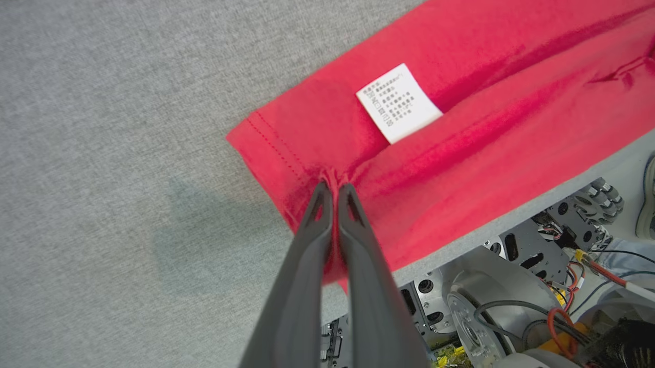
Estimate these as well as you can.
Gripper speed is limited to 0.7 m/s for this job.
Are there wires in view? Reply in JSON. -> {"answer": "yes"}
Where along the depth axis is the care label at pixel 398,101, counting from the camera? Round it. -> Around 0.13 m
Along the viewing direction, how far away is the spot at pixel 487,95? Round it. -> Around 0.13 m
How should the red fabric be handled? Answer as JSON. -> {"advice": "Grip it gently by an edge and lift slowly so it does not snag or stretch."}
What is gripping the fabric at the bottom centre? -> It is a pair of dark grey gripper fingers.
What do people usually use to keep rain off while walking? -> An umbrella
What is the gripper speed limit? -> The gripper speed limit is 0.7 m/s.
From this vantage point, how far off is the spot at pixel 137,139? Round it. -> Around 0.12 m
